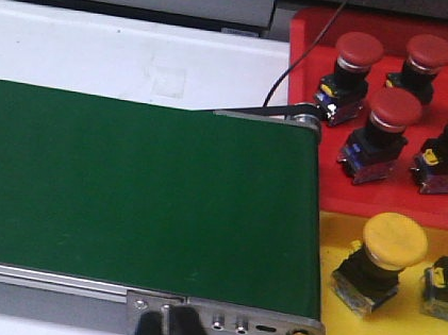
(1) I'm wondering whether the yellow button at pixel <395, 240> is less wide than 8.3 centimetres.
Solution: Yes
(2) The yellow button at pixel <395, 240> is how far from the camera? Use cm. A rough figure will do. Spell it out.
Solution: Thirty-one centimetres
